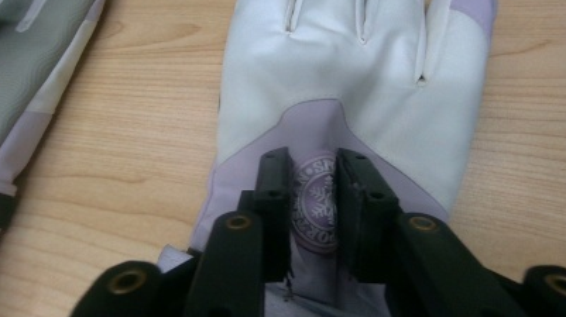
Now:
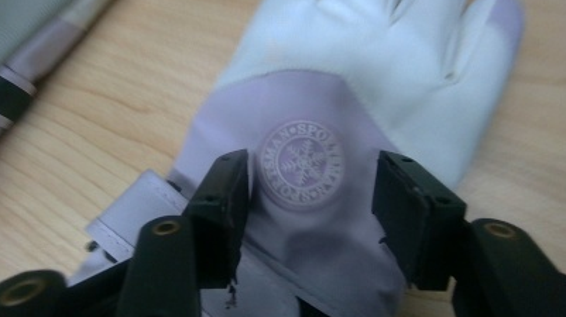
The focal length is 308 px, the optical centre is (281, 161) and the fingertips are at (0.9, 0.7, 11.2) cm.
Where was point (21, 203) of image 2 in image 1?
[34, 313]
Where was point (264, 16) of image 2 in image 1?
[244, 61]
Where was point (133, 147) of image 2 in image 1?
[138, 221]
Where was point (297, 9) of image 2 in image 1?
[274, 46]
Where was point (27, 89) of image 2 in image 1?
[9, 191]
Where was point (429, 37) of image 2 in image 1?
[398, 41]
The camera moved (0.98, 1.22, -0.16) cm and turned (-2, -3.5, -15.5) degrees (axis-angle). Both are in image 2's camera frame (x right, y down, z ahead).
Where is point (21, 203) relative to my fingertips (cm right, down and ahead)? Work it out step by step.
In image 1: (34, 313)
Lens distortion: small
Corrected for the turn = (34, 313) rotated by (2, 3.5, 15.5) degrees = (38, 229)
Shift in y = 229 - 203 = 26 px
Pixels from centre = 229 - 161 = 68 px
Depth = (focal length × move down - pixels from centre × move ahead) / shift = (308 × 1.22 - 68 × (-0.16)) / 26 = (375.76 - (-10.88)) / 26 = 386.64 / 26 = 14.9 cm
Right of the camera = (x - centre x) × depth / focal length = (21 - 281) × 14.9 / 308 = -12.6 cm
Down from the camera = (y - centre y) × depth / focal length = (203 - 161) × 14.9 / 308 = 2.0 cm
From the fingertips = (right, down, depth) - fingertips = (-12.6, 2.0, 14.9) - (0.9, 0.7, 11.2) = (-13.5, 1.3, 3.7) cm
Between the fingers? no
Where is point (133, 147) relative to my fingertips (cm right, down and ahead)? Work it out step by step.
In image 1: (138, 221)
Lens distortion: small
Corrected for the turn = (138, 221) rotated by (2, 3.5, 15.5) degrees = (152, 172)
Shift in y = 172 - 147 = 25 px
Pixels from centre = 172 - 161 = 11 px
Depth = (focal length × move down - pixels from centre × move ahead) / shift = (308 × 1.22 - 11 × (-0.16)) / 25 = (375.76 - (-1.76)) / 25 = 377.52 / 25 = 15.1 cm
Right of the camera = (x - centre x) × depth / focal length = (133 - 281) × 15.1 / 308 = -7.3 cm
Down from the camera = (y - centre y) × depth / focal length = (147 - 161) × 15.1 / 308 = -0.7 cm
From the fingertips = (right, down, depth) - fingertips = (-7.3, -0.7, 15.1) - (0.9, 0.7, 11.2) = (-8.2, -1.4, 3.9) cm
Between the fingers? no
